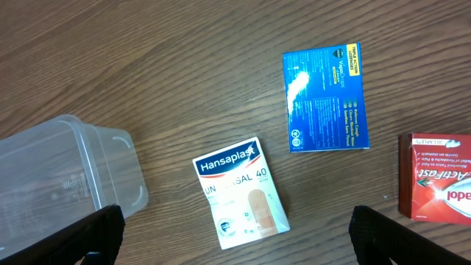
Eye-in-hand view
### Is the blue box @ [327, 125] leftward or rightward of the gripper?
My answer: right.

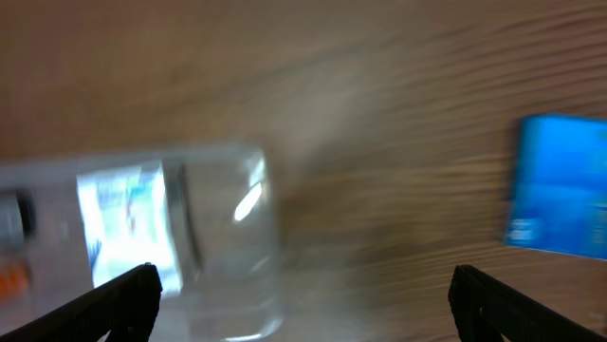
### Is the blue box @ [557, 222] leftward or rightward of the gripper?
My answer: right.

